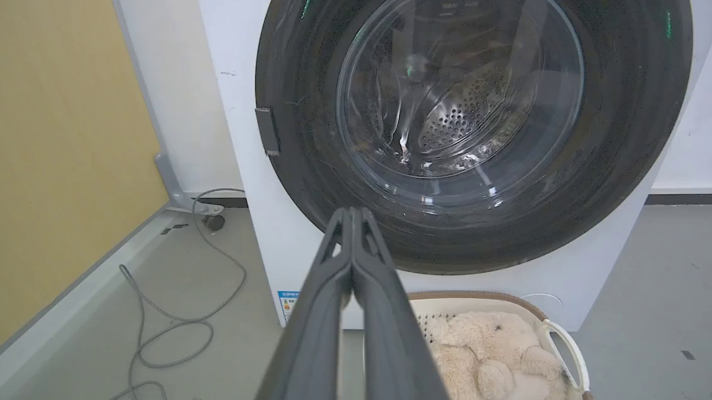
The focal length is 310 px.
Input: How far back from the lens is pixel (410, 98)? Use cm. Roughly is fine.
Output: Approx. 44cm.
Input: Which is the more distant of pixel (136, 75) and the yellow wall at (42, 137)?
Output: Pixel (136, 75).
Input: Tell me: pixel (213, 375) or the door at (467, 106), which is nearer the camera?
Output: The door at (467, 106).
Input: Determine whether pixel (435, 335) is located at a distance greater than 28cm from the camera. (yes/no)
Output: Yes.
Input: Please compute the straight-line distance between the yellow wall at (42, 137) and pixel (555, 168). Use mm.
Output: Approx. 1011mm.
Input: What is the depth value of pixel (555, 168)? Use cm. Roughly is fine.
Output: Approx. 41cm.
